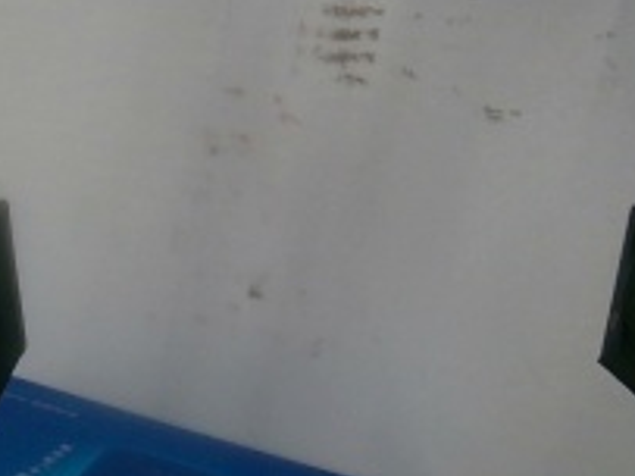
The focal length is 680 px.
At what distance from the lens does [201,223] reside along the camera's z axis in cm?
34.8

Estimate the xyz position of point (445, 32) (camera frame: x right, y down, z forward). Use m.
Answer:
(0.060, -0.097, 0.326)

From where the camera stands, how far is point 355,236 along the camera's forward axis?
33.9 centimetres

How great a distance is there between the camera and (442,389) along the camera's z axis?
341 millimetres

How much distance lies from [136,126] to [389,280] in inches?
5.98

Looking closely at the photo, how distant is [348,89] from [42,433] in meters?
0.22

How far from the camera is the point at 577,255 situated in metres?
0.33

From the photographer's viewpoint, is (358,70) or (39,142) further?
(39,142)

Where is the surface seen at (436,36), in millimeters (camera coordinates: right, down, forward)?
(55, -96, 326)

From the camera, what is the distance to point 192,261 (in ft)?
1.15

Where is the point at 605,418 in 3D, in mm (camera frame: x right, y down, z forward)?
(132, 83, 333)

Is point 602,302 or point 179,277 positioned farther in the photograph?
point 179,277

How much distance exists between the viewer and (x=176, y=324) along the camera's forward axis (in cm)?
35.4

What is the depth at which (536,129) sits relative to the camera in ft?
1.07

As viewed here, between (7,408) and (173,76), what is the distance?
187 millimetres

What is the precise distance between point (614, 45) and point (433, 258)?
0.13 meters

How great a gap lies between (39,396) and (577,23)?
0.33m

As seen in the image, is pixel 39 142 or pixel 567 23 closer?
pixel 567 23

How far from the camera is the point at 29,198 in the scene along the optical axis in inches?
14.10

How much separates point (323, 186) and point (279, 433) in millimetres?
128

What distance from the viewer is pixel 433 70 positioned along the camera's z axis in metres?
0.33
